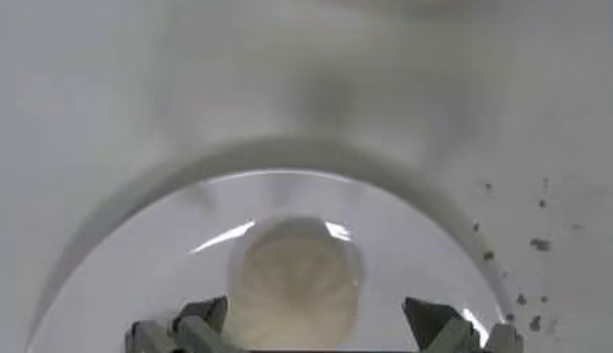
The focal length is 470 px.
dist the plate at (121, 303) to the point at (447, 190) ... 9 in
the plate at (121, 303) distance from viewpoint ... 11 in
est. distance the point at (536, 231) to the point at (599, 10) ... 7 in
